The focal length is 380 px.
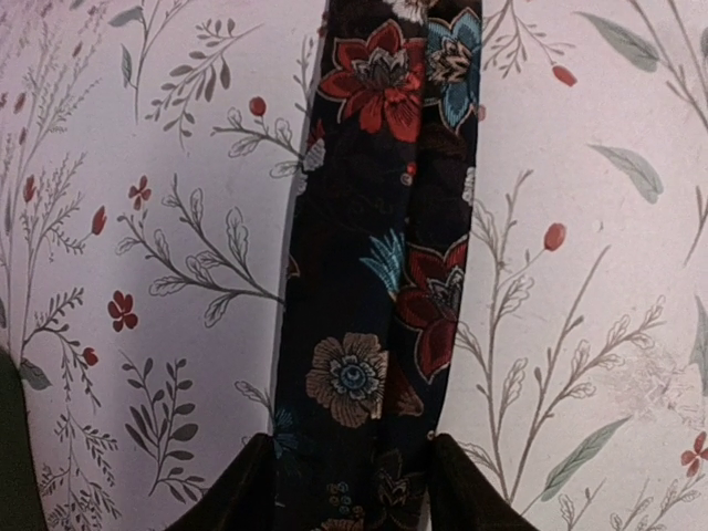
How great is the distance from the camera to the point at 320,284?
0.301 feet

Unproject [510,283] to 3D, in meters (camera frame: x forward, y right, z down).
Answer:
(0.094, 0.042, 0.006)

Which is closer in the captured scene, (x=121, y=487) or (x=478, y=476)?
(x=478, y=476)

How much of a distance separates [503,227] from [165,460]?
14.3 centimetres

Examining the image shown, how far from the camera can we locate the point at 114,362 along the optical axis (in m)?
0.13

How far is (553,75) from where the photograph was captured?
9.2 cm

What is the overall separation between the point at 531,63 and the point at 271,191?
0.291ft

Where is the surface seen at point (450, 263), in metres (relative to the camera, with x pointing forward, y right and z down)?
(0.090, 0.024, 0.001)

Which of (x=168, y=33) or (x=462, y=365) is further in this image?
(x=168, y=33)

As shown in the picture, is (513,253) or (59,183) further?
(59,183)

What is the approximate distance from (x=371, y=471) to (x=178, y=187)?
0.356 ft

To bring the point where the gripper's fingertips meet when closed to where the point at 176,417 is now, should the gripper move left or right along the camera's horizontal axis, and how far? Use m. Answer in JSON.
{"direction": "left", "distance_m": 0.063}

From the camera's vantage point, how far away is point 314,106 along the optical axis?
9.6 centimetres

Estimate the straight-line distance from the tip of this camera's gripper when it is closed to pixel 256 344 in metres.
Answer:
0.04

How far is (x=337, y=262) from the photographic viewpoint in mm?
91

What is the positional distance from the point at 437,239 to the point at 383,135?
29 mm

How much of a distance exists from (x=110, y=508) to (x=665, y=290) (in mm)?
237

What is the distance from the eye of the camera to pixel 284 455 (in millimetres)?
92

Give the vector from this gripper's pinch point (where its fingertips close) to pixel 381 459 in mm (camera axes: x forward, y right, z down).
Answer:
(-5, 8, 0)

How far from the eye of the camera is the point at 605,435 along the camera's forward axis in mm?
84

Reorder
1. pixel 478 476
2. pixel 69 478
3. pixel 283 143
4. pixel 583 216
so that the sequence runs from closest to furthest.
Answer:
pixel 478 476 → pixel 583 216 → pixel 283 143 → pixel 69 478

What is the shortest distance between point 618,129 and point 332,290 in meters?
0.10

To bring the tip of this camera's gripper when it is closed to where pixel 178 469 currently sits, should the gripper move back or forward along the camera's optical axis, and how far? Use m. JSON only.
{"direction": "forward", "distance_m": 0.023}

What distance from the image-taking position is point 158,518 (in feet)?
0.39

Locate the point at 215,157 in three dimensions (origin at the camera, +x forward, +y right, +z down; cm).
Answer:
(11.7, -4.5, -3.4)

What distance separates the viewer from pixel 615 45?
0.09 m

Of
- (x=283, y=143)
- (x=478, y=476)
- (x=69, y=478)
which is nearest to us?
(x=478, y=476)
